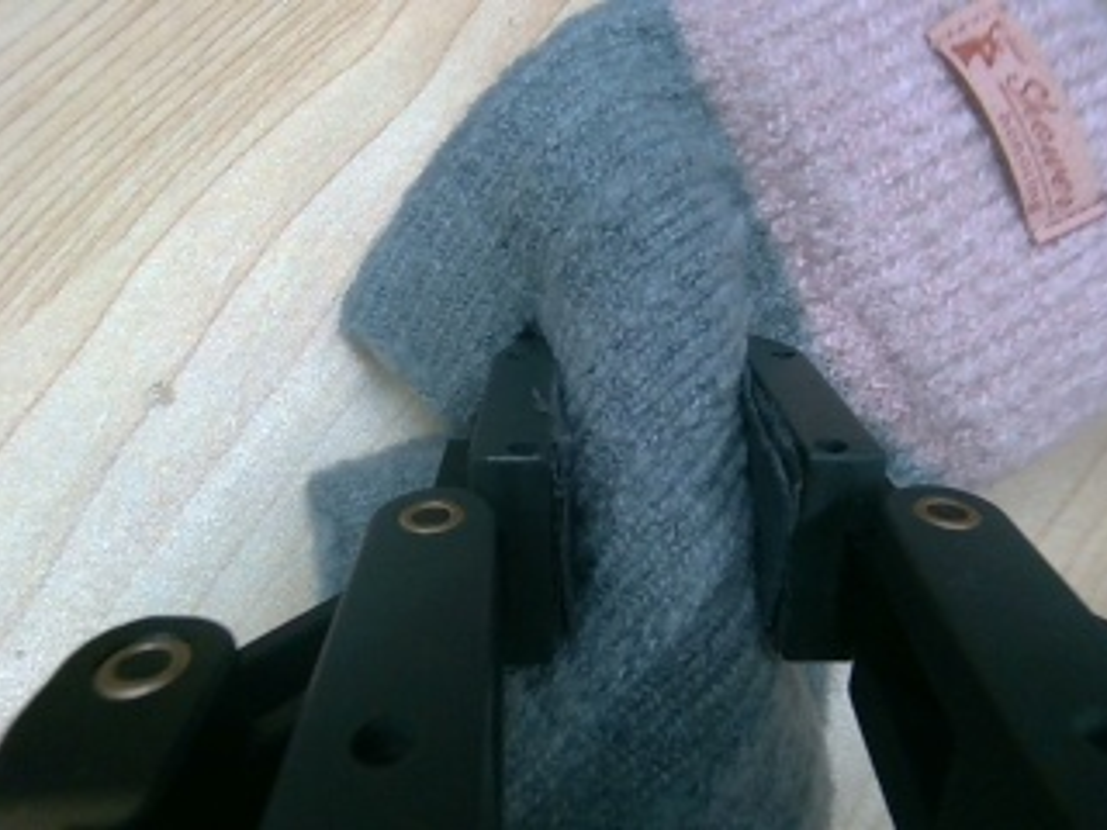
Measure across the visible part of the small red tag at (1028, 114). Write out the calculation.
Real size ~ 1.1 cm
Endpoints: (993, 133), (1064, 96)
Apparent size = sqrt((1064 - 993)**2 + (133 - 96)**2) = 80 px
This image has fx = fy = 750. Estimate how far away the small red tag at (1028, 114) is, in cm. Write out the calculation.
Depth = focal length * real size / apparent size = 750 * 1.1 / 80 = 10.3 cm
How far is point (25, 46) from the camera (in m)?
0.13
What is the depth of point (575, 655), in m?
0.09
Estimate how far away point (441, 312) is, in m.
0.10
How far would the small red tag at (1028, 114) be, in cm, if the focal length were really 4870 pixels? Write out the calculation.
Depth = focal length * real size / apparent size = 4870 * 1.1 / 80 = 67.0 cm
